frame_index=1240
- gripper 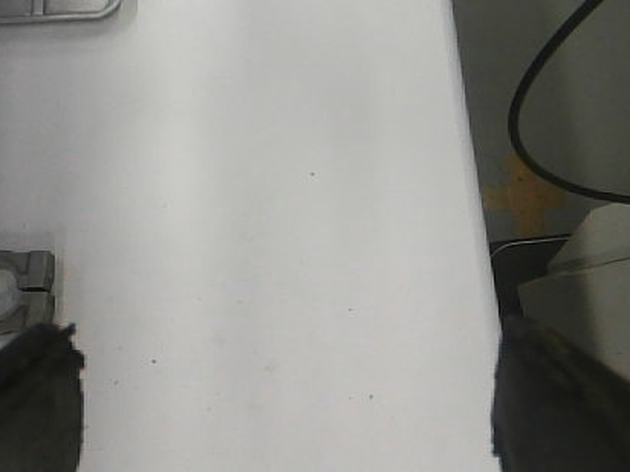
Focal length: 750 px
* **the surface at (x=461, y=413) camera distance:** 35.1 cm
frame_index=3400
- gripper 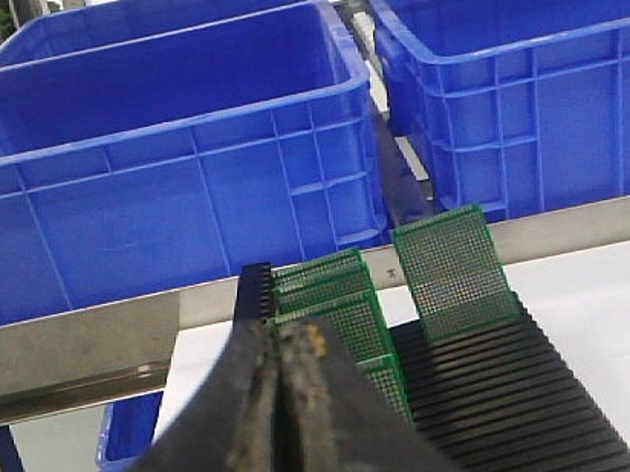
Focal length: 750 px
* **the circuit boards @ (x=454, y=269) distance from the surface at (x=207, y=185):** 21.2 cm
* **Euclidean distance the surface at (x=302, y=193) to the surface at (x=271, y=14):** 31.2 cm
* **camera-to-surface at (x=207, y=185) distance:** 58.6 cm
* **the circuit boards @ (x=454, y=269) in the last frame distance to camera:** 48.0 cm
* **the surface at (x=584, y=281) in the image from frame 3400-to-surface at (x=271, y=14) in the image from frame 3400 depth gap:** 24.8 cm
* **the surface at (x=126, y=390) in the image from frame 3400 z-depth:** 66.2 cm
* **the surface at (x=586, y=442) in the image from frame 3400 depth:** 36.2 cm
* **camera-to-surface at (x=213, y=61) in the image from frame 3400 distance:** 84.0 cm
